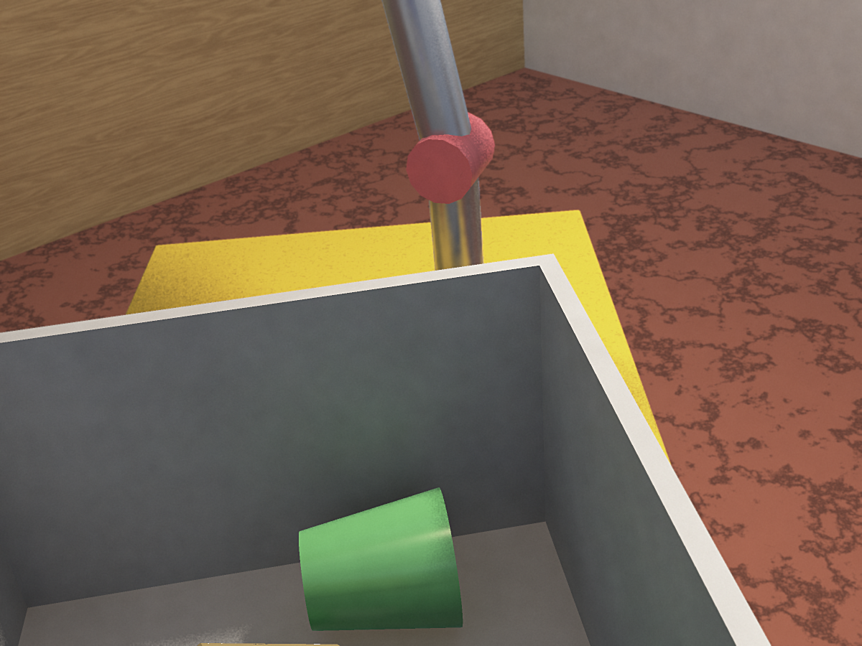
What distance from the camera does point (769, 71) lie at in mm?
3072

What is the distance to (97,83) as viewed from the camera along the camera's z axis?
9.239 ft

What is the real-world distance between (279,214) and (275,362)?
7.730ft

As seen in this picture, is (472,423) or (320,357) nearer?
(320,357)

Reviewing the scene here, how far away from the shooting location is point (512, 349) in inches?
25.78

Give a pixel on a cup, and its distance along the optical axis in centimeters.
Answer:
(383,568), 61.3 centimeters

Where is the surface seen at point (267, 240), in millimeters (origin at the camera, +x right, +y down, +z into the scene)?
(-192, -98, 1176)

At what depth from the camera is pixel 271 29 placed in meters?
3.11

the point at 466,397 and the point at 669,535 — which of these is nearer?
the point at 669,535

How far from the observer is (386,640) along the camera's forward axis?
2.157 ft

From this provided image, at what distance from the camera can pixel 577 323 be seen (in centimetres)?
56.4

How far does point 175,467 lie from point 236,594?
10.8 cm

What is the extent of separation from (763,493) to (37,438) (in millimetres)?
1448

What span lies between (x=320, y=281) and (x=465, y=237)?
27.4 cm

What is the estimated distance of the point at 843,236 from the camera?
2.56 m

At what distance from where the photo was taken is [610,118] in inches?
132.72

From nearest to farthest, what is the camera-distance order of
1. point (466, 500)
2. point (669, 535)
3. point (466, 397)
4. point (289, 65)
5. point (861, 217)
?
point (669, 535) → point (466, 397) → point (466, 500) → point (861, 217) → point (289, 65)

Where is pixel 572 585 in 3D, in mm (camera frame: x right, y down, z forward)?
(95, 176, 670)
